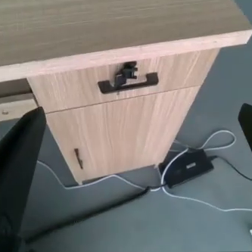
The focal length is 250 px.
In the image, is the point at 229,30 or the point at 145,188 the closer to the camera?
the point at 229,30

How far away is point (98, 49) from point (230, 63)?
121.5cm

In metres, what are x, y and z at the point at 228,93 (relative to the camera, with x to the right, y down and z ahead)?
(0.525, -0.168, 1.282)

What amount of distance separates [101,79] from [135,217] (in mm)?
687

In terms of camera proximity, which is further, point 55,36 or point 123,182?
point 123,182

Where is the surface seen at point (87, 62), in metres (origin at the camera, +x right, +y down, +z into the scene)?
(-0.057, -0.093, 0.361)

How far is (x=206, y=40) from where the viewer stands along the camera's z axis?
38.9 cm

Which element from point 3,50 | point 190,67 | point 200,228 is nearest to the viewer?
point 3,50

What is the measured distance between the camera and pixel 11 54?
33.9 cm

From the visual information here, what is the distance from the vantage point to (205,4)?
415 mm

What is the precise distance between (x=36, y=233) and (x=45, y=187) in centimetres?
17.1

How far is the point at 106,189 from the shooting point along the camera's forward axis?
0.99m

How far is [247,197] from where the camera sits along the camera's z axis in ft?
3.37

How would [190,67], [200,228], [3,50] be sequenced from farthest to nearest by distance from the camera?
1. [200,228]
2. [190,67]
3. [3,50]

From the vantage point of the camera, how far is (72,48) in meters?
0.35

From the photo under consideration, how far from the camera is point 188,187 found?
1029 millimetres

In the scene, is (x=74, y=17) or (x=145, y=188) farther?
(x=145, y=188)

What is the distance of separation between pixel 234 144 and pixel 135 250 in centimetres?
63.7

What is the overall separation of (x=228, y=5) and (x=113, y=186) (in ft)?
2.52

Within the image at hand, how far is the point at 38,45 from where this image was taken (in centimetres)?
34.9

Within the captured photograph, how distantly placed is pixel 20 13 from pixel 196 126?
3.144 feet

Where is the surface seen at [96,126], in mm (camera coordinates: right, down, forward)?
(-71, 0, 591)

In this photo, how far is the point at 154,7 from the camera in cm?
40.4
